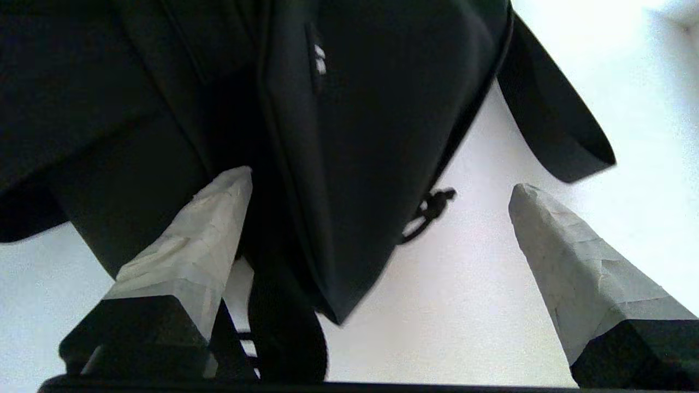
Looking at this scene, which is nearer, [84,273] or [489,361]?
[84,273]

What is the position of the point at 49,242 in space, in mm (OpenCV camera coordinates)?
(-130, 18, 151)

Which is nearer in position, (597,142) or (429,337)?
(429,337)

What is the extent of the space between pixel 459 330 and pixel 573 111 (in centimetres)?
21.0

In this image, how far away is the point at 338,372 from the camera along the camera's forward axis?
18.0 cm

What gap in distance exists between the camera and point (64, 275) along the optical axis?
14.9 cm

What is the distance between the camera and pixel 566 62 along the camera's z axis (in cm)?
35.1

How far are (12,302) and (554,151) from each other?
348mm

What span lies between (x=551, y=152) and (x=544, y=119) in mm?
28

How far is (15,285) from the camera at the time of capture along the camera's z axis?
14.3cm

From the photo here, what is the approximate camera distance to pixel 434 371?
201 mm

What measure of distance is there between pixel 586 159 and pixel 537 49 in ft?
0.327

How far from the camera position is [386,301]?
20.2 cm

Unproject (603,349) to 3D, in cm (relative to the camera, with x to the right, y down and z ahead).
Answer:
(5.0, 2.9, 6.9)

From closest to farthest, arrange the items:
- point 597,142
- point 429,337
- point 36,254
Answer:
point 36,254 → point 429,337 → point 597,142

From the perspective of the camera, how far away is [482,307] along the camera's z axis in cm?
22.6

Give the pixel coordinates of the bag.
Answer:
(382, 109)

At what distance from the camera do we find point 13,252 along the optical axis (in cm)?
14.6
